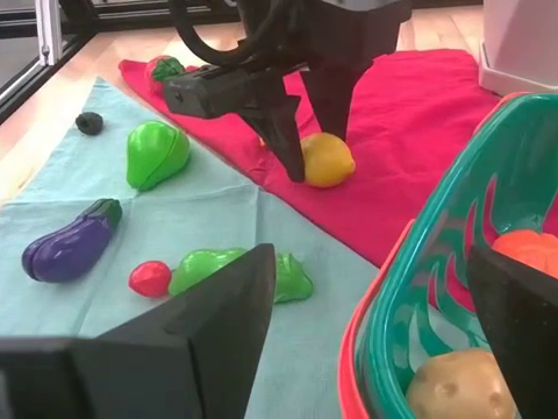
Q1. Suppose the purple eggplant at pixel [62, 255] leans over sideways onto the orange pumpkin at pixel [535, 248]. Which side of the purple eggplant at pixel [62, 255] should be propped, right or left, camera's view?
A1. right

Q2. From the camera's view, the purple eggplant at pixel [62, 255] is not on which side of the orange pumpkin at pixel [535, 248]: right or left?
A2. right

